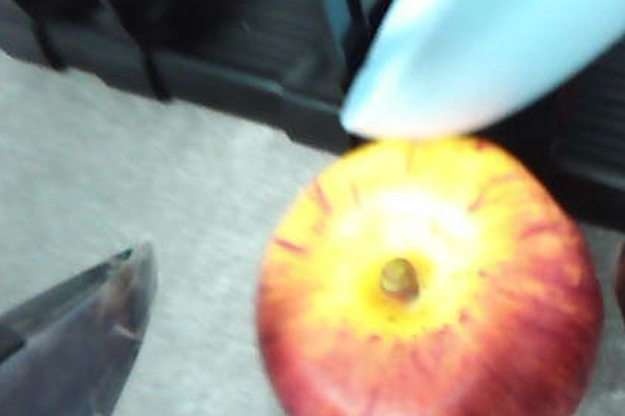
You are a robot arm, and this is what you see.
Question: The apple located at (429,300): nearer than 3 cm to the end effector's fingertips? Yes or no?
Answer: yes

